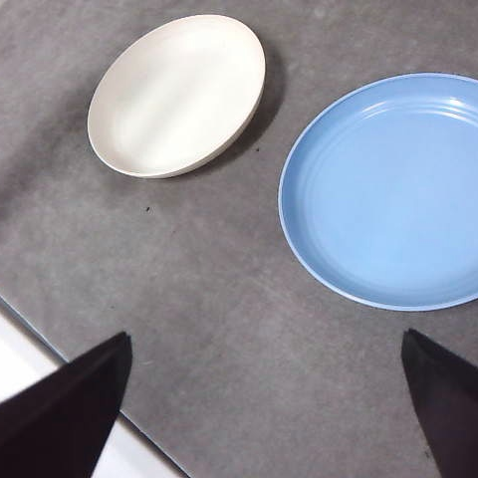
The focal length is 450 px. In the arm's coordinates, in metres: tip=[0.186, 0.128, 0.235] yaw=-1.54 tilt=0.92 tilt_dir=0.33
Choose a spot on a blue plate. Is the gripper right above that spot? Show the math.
Blue plate: pixel (421, 184)
Going straight down, the gripper lands at: (380, 427)
Error right in the picture ≈ 0.052 m
Error up in the picture ≈ 0.174 m
Picture right, in the arm's axes = (cos(yaw), sin(yaw)) = (cos(-1.54), sin(-1.54)) = (0.031, -1.000)
Picture up, in the arm's axes = (-sin(yaw), cos(yaw)) = (1.000, 0.031)
Move = error right × picture right + error up × picture up = 0.052 × (0.031, -1.000) + 0.174 × (1.000, 0.031) = (0.176, -0.047) m
New position = tip + move = (0.186, 0.128) + (0.176, -0.047) = (0.362, 0.081) m
Length of the move = √(0.176² + (-0.047)²) = 0.182 m
Lined up (within 0.02 m)? 0.182 ≥ 0.02, so no
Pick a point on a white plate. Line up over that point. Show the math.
White plate: pixel (177, 97)
Going straight down, the gripper lands at: (380, 427)
Error right in the picture ≈ -0.173 m
Error up in the picture ≈ 0.327 m
Picture right, in the arm's axes = (cos(yaw), sin(yaw)) = (cos(-1.54), sin(-1.54)) = (0.031, -1.000)
Picture up, in the arm's axes = (-sin(yaw), cos(yaw)) = (1.000, 0.031)
Move = error right × picture right + error up × picture up = -0.173 × (0.031, -1.000) + 0.327 × (1.000, 0.031) = (0.322, 0.183) m
New position = tip + move = (0.186, 0.128) + (0.322, 0.183) = (0.508, 0.311) m
Length of the move = √(0.322² + 0.183²) = 0.370 m
Already lined up (within 0.02 m)? 0.370 ≥ 0.02, so no
